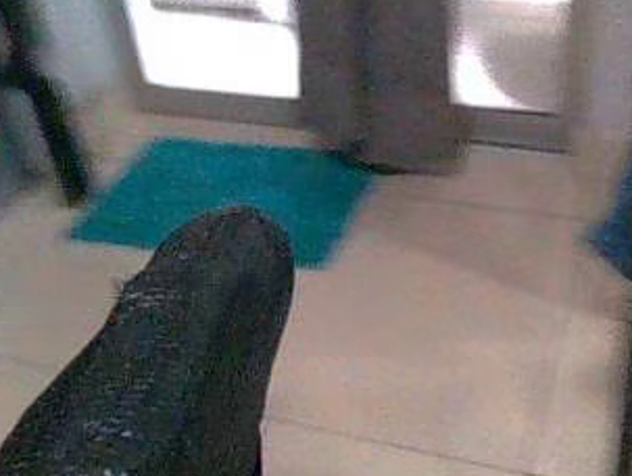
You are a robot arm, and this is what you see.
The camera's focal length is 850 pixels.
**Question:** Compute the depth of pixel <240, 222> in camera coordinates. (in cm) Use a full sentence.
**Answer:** The camera sees pixel <240, 222> at a depth of 9.3 cm.

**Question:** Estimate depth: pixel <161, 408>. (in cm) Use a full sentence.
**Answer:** Relative to the camera, pixel <161, 408> sits at a depth of 6.7 cm.

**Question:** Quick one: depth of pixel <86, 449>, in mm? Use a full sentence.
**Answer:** Pixel <86, 449> appears at a camera distance of 64 mm.

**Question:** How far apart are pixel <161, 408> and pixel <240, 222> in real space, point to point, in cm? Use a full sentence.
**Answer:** Pixel <161, 408> and pixel <240, 222> sit about 3.0 cm from each other.

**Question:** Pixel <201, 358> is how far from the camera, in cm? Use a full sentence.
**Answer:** From the viewpoint of this photo, pixel <201, 358> is 7.2 cm away.

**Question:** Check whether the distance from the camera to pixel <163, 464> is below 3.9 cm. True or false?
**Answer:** False.

